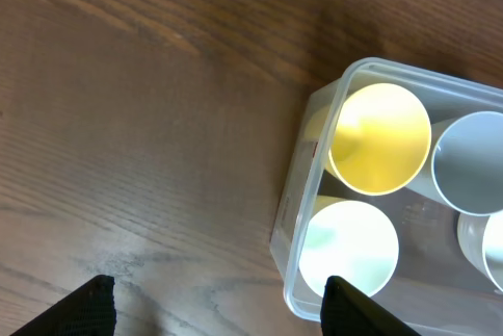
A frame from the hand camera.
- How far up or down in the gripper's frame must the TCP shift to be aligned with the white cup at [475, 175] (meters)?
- down by 0.050m
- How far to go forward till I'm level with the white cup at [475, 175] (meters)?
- 0.177m
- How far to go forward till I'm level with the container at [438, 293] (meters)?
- 0.192m
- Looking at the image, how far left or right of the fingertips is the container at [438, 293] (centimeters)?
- right by 23.7cm
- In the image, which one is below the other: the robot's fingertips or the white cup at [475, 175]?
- the robot's fingertips
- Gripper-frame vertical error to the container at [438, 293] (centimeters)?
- down by 19.7cm
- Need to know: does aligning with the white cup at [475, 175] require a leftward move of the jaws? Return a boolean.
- false
